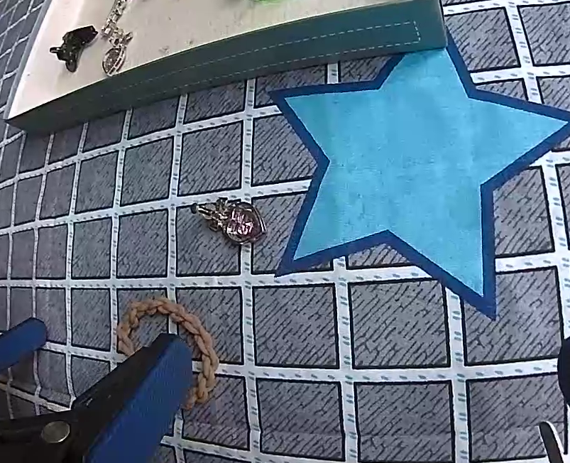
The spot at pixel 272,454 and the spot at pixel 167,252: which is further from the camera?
The spot at pixel 167,252 is the more distant one.
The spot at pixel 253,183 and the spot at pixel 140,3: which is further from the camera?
The spot at pixel 140,3 is the more distant one.
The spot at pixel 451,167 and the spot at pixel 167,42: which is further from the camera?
The spot at pixel 167,42 is the more distant one.
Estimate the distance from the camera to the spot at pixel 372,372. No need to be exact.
160 mm from the camera.
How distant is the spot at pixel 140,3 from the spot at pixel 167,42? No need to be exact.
Roughly 59 mm in a straight line.
